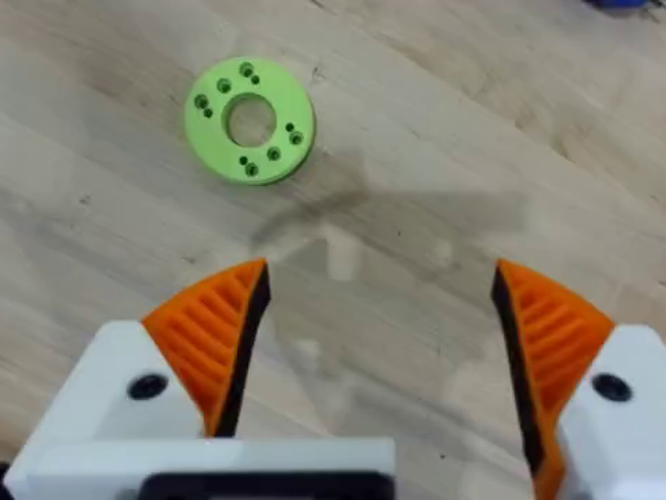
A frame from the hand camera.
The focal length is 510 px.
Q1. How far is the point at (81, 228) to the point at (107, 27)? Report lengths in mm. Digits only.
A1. 144

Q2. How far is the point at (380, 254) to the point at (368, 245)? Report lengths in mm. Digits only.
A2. 12

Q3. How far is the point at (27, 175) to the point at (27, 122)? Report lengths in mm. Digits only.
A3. 37

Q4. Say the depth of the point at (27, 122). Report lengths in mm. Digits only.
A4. 370

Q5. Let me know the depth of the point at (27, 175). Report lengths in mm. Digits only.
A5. 374

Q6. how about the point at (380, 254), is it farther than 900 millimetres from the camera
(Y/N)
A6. N.

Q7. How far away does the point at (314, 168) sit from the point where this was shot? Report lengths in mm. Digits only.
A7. 377

